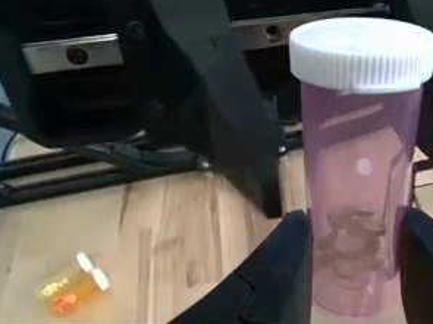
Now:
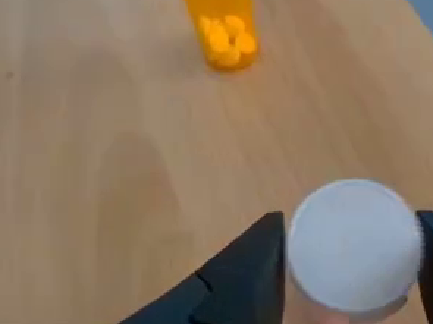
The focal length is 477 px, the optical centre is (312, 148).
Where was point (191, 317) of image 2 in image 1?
on the gripper
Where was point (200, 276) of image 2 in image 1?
on the gripper
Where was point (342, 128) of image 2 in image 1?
out of view
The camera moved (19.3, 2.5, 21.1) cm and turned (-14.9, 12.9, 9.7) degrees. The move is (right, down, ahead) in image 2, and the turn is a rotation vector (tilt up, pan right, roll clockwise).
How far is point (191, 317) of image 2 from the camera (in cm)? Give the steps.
In image 1: it moves with the camera, so can't triangulate
Estimated depth ≈ 6.0 cm
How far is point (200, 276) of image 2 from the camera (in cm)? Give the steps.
In image 1: it moves with the camera, so can't triangulate
Estimated depth ≈ 7.3 cm
